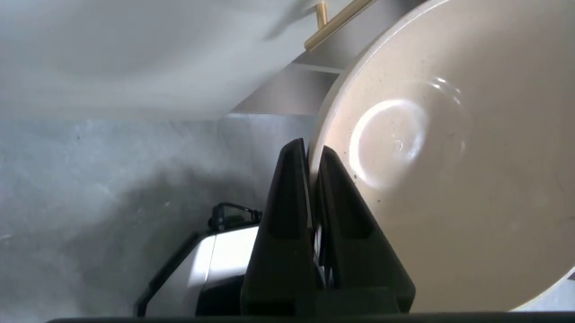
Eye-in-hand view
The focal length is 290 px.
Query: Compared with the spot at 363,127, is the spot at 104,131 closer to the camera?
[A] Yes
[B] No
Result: B
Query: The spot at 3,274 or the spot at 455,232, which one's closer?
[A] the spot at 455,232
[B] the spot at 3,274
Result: A
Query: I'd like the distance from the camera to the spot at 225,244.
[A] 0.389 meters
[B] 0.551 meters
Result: B
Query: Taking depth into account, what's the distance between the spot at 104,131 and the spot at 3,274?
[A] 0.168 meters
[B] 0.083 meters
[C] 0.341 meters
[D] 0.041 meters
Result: C
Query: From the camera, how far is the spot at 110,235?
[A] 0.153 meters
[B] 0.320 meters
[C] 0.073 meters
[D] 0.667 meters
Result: D
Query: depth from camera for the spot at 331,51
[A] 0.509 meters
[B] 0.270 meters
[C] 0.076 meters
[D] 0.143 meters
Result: A
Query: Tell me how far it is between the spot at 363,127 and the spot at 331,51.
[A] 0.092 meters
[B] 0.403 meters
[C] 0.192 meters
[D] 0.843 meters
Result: B
